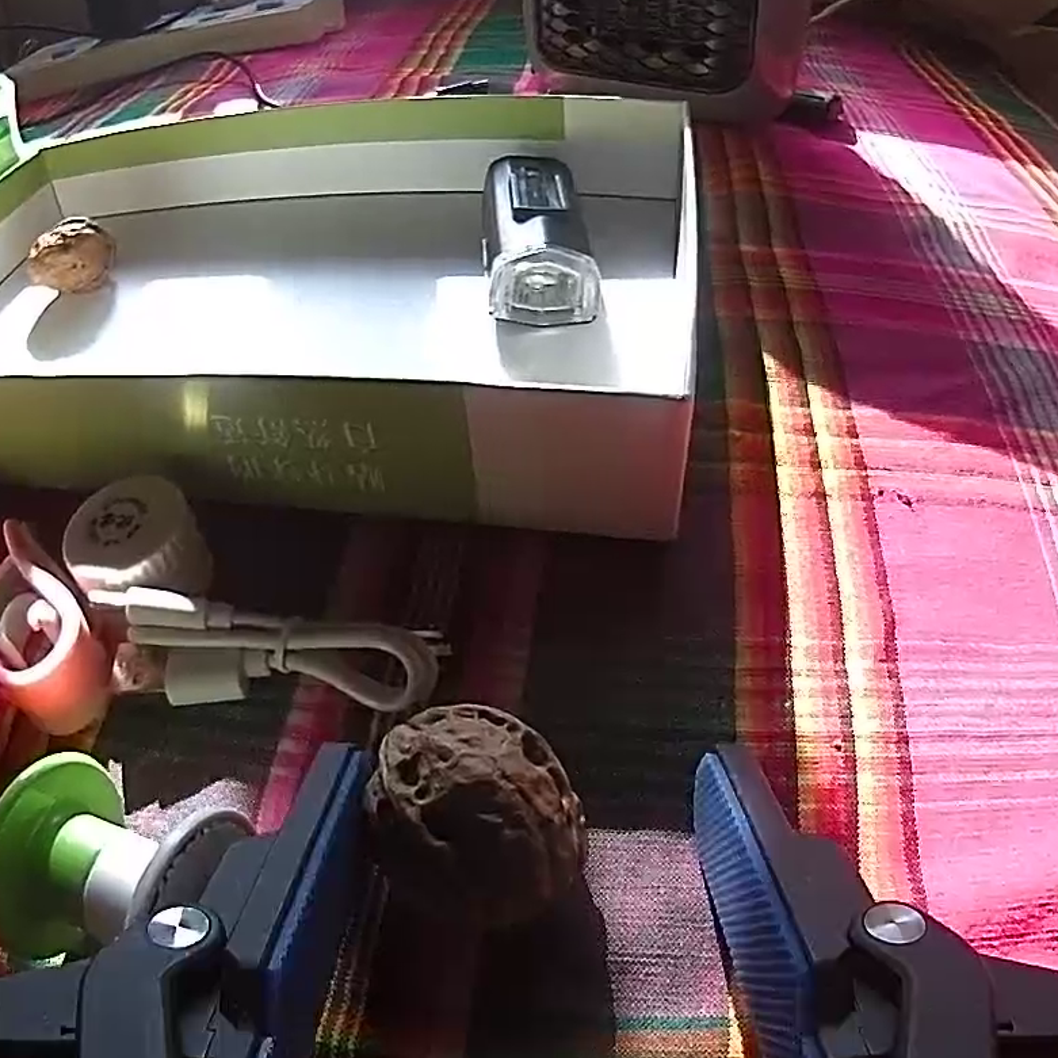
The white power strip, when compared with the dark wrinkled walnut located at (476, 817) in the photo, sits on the left.
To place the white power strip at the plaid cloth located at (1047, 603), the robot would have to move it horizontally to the right in the image.
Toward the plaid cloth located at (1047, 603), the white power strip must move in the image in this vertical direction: down.
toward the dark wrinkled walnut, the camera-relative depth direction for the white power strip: closer
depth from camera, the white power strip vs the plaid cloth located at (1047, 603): farther
